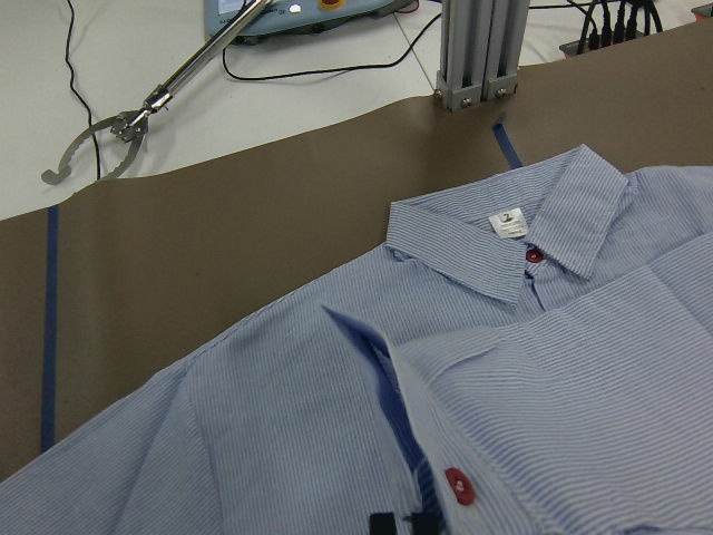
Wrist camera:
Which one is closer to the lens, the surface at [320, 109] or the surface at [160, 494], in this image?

The surface at [160, 494].

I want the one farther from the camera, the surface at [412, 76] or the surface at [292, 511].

The surface at [412, 76].

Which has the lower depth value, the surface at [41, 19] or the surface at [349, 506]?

The surface at [349, 506].

